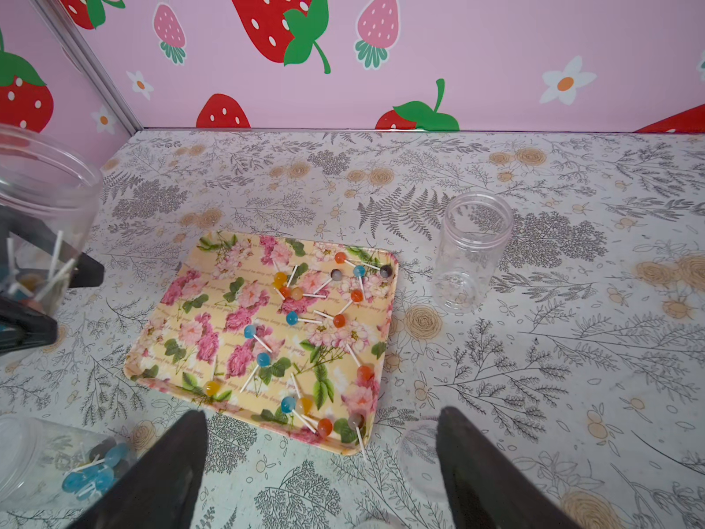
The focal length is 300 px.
Counting objects from the left edge of the photo, would the empty jar seen at [474, 256] be counted before the candies?
=> no
Reading this image like a line of Arabic text, which would you reach first, the candies or the empty jar seen at [474, 256]?
=> the empty jar
With equal real widths, which would appear wider in the image: the held jar seen at [20, 206] or the empty jar seen at [474, 256]?
=> the held jar
If the gripper closed right now aiming at the held jar seen at [20, 206], on which side of the held jar seen at [20, 206], from the camera's view, would the gripper close, right or left?
=> right
A scanner reads this picture one horizontal line at a time, beginning with the top line. Which of the held jar seen at [20, 206] or the candies does it reach first?
=> the held jar
